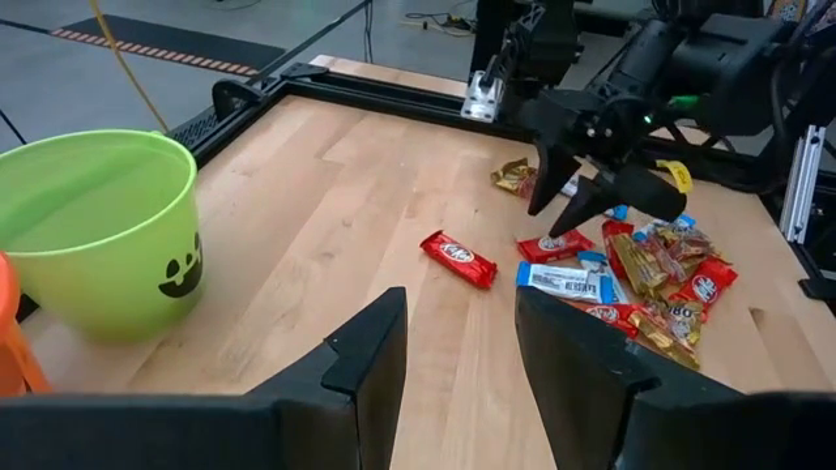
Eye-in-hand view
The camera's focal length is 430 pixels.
Query: The red candy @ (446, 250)'s position minus the fingertip position, in camera axes x right, y up, z backward, units of centimetres: what is it?
Result: [1.5, 0.8, -32.3]
